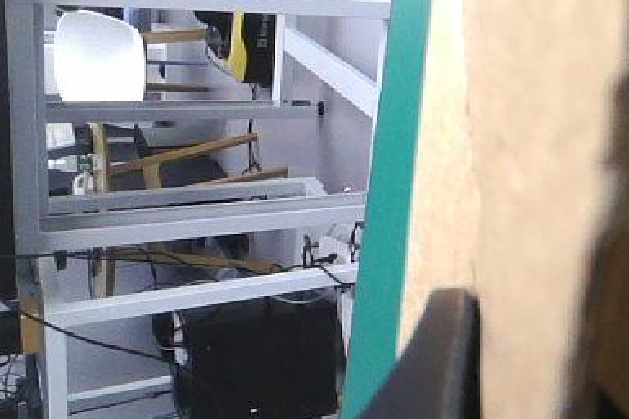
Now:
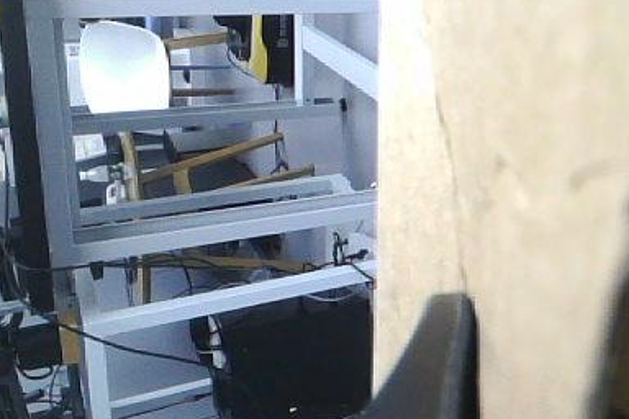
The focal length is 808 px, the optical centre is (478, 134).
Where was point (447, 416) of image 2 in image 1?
on the gripper
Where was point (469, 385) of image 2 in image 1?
on the gripper
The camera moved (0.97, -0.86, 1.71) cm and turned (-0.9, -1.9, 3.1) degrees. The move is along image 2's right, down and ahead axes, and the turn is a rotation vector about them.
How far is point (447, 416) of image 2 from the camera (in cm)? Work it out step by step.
Match in image 1: it moves with the camera, so can't triangulate
Depth ≈ 8.2 cm
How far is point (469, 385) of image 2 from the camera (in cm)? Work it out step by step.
Match in image 1: it moves with the camera, so can't triangulate
Depth ≈ 9.2 cm
